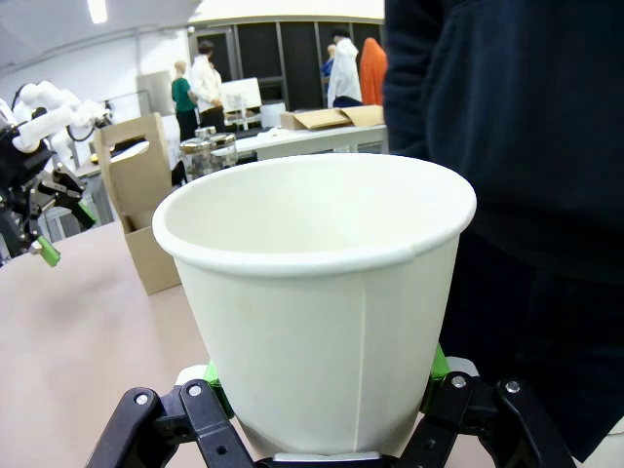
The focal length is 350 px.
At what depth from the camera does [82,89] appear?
454.7cm

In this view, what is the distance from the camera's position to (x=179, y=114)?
13.596 ft

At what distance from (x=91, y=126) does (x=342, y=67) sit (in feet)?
7.840

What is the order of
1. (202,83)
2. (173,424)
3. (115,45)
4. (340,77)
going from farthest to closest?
(115,45), (202,83), (340,77), (173,424)

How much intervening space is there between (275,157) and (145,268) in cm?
118.3

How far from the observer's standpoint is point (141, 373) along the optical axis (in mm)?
305

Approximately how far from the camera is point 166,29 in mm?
4950

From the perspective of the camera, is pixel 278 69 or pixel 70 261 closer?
pixel 70 261

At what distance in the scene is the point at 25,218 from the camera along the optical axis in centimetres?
32.5

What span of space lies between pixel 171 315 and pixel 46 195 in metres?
0.230

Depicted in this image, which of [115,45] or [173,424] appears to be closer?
[173,424]

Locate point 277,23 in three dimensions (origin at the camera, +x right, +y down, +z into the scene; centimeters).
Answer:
(-64.6, -408.8, 576.8)

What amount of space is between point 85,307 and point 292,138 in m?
1.280

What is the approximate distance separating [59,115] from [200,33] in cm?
625.5

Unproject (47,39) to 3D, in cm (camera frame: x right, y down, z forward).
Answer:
(-369.8, -283.4, 334.4)

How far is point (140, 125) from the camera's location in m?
0.445

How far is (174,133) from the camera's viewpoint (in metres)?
5.341

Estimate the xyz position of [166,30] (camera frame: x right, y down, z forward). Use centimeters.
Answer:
(-249.1, -361.7, 496.2)

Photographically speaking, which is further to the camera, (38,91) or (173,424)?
(38,91)

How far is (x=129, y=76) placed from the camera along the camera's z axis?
4906 millimetres

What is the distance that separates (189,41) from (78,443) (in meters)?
6.469

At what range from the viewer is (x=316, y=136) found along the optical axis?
5.165ft

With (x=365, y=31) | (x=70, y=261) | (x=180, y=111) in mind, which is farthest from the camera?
(x=365, y=31)
